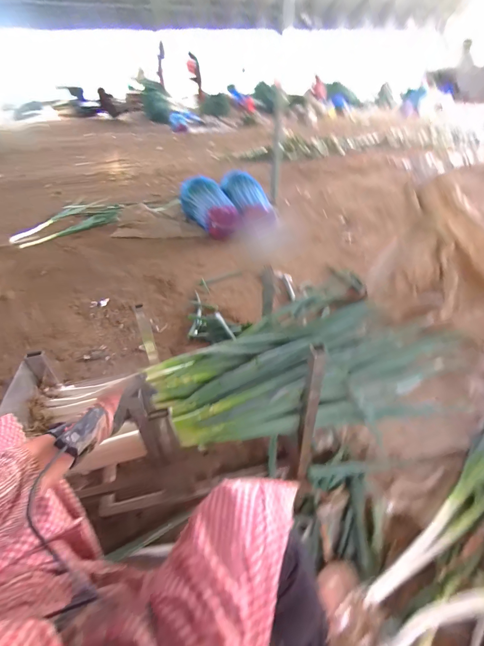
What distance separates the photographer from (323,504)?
751 mm

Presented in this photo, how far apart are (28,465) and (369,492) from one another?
745 millimetres

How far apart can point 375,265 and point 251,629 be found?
1.291 metres

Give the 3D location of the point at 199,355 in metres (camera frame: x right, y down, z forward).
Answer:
(-0.109, 0.083, 0.778)

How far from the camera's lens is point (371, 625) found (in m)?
0.574

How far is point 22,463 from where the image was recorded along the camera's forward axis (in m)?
0.361

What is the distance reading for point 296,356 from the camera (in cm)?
70.9

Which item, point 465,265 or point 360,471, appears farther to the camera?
point 465,265

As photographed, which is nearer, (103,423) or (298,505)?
(103,423)

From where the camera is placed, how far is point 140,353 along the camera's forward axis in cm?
121.5

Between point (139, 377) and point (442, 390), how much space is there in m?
1.072

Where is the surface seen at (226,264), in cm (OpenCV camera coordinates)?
(-9.4, -34.7, 181.0)

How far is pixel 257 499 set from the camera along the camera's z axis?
0.398 meters

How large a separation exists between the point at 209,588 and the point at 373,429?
2.276ft

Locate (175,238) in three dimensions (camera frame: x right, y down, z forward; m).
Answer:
(-0.446, -0.565, 2.035)

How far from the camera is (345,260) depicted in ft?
7.003

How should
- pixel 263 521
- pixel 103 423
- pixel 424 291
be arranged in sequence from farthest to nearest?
1. pixel 424 291
2. pixel 103 423
3. pixel 263 521

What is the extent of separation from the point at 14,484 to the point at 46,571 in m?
0.151

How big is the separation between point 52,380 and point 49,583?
531 mm

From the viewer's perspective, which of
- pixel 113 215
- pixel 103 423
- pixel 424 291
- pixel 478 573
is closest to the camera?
pixel 103 423

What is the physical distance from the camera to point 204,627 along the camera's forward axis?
29.8cm

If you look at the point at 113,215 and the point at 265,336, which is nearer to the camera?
the point at 265,336

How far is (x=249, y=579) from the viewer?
33.0cm
